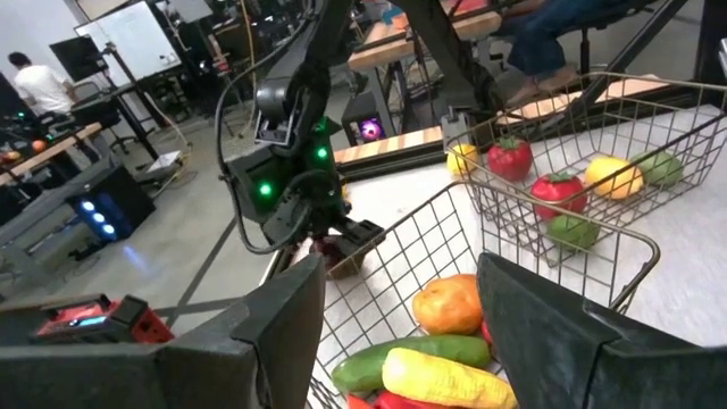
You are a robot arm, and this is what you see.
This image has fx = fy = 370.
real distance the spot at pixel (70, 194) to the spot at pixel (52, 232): 32 cm
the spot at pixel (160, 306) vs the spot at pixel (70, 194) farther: the spot at pixel (70, 194)
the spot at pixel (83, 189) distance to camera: 278 cm
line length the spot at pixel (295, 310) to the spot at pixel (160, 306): 238 cm
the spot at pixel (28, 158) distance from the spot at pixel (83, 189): 37 cm
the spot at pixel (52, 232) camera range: 277 cm
